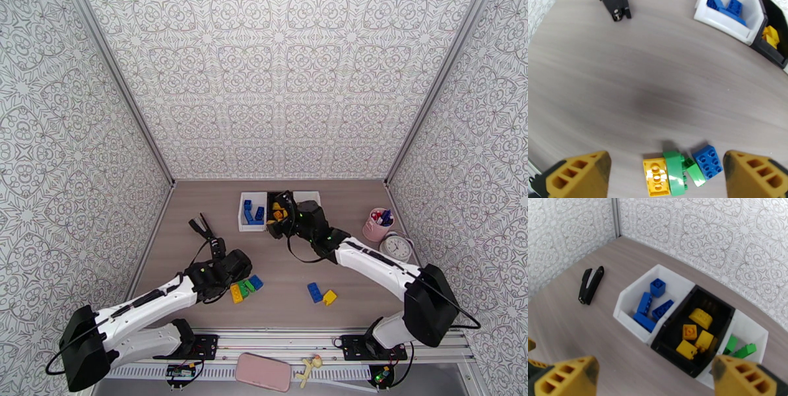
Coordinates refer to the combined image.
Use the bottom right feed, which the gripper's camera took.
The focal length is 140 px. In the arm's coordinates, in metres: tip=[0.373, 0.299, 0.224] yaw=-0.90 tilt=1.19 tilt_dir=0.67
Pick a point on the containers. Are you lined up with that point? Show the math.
Containers: at (635, 327)
Where the gripper would land if it went straight down: (657, 384)
Error right in the image: about -0.048 m
Error up in the image: about 0.124 m
Image right, in the arm's axes = (cos(yaw), sin(yaw)) = (cos(-0.90), sin(-0.90)) = (0.622, -0.783)
Image up, in the arm's axes = (-sin(yaw), cos(yaw)) = (0.783, 0.622)
Move = error right * image right + error up * image up = -0.048 * (0.622, -0.783) + 0.124 * (0.783, 0.622) = (0.067, 0.115) m
Goal = tip + move = (0.373, 0.299) + (0.067, 0.115) = (0.440, 0.414) m
Distance to move = sqrt(0.067^2 + 0.115^2) = 0.133 m
Lined up (within 0.02 m)? 0.133 >= 0.02, so no
